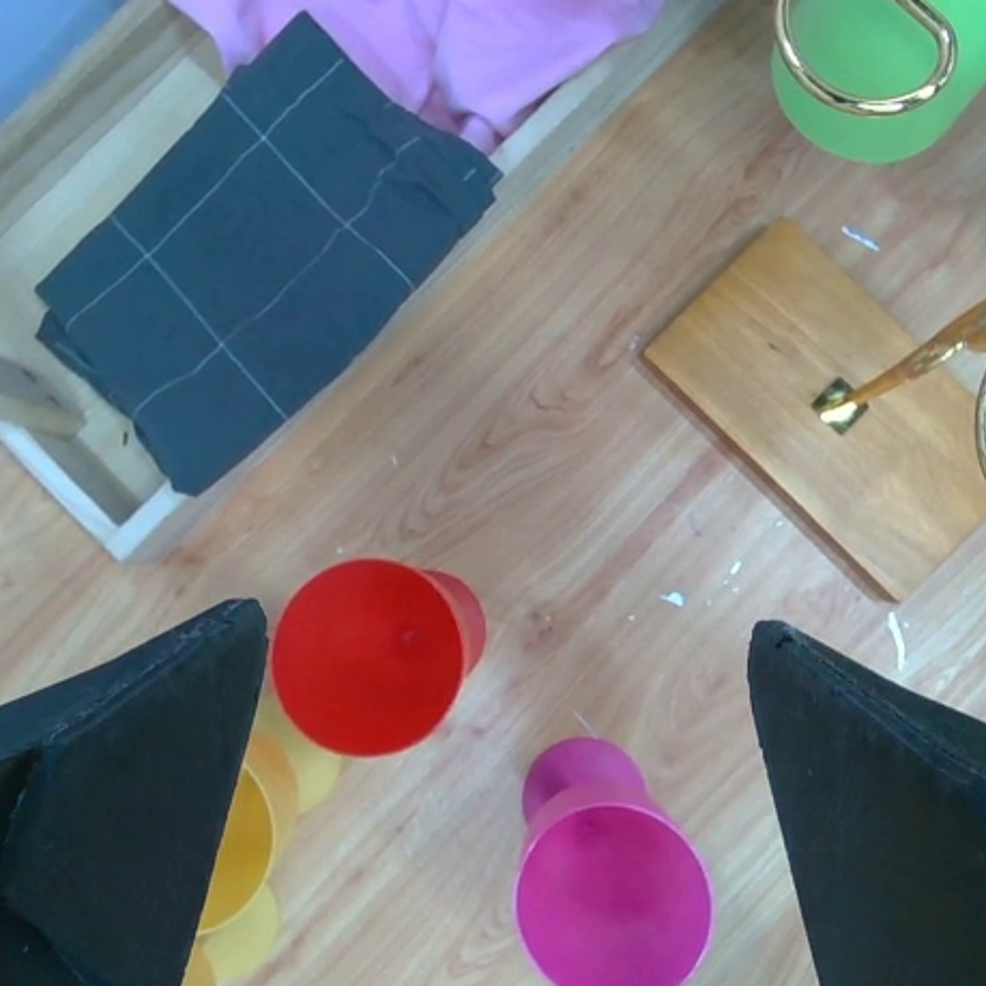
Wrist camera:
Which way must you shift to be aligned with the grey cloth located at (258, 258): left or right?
Left!
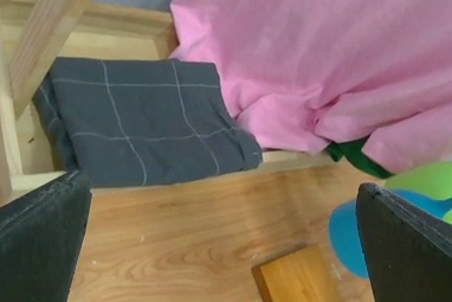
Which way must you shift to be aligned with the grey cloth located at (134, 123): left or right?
Left!
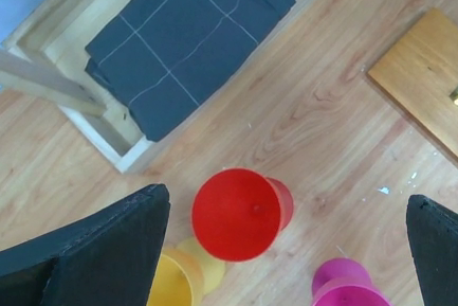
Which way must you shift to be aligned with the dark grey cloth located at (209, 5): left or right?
Left!
